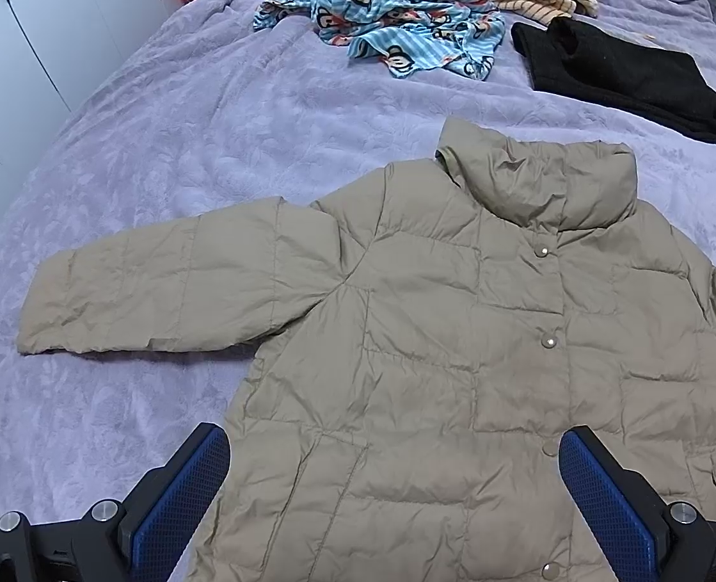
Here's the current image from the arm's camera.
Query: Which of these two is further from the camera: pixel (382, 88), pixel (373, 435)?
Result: pixel (382, 88)
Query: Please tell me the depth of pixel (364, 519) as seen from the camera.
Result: about 0.258 meters
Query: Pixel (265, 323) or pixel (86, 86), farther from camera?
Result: pixel (86, 86)
